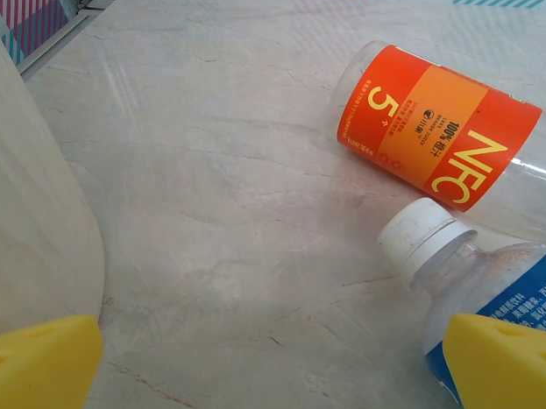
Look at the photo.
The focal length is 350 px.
Prompt: Find the orange-labelled bottle. Give the pixel, then the depth in m. Not visible? Then just say "n/a".
Response: x=441, y=133, 0.154 m

Prompt: Where in the image can you see a blue-labelled bottle? Not visible? Then just say "n/a".
Response: x=506, y=285

